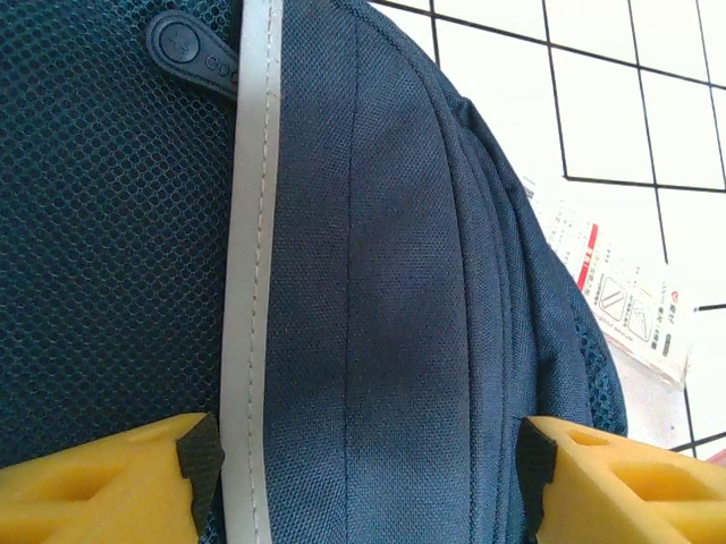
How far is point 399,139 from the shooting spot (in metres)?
0.129

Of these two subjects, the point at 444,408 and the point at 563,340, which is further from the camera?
the point at 563,340

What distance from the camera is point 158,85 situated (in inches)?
3.95

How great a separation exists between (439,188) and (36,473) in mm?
112

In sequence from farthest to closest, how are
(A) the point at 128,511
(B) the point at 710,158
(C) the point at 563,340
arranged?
(B) the point at 710,158 > (C) the point at 563,340 > (A) the point at 128,511

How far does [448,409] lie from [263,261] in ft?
0.217

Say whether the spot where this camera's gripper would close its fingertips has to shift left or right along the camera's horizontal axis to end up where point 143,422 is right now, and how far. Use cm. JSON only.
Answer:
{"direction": "left", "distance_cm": 4.7}

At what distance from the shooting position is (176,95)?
103 millimetres

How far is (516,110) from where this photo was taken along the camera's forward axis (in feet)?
0.985

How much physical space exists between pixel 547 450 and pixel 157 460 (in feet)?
0.220

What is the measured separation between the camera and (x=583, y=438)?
8.0cm

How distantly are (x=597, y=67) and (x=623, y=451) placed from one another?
35.5cm

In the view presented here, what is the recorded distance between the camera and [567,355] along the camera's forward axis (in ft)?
0.521

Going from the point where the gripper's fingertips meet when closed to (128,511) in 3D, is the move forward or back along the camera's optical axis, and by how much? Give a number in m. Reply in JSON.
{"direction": "back", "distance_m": 0.033}

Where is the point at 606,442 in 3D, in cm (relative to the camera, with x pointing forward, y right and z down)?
(7.7, 4.3, 2.9)

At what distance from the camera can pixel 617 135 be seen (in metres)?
0.341

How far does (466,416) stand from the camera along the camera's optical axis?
12.8 cm

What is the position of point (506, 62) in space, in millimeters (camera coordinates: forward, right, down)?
(302, 99, -143)

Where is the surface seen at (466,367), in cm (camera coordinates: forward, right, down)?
(13.0, 3.1, 2.7)

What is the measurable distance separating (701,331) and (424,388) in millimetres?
347

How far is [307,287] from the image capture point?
4.34 inches

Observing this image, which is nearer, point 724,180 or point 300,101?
point 300,101

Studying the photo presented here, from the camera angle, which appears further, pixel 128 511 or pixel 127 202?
pixel 127 202

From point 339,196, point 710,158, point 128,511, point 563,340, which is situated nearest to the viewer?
point 128,511

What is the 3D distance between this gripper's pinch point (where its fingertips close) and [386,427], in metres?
0.026

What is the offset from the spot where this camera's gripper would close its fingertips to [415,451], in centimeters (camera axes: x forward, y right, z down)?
(2.7, 1.3, 1.4)

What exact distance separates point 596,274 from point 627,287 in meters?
0.034
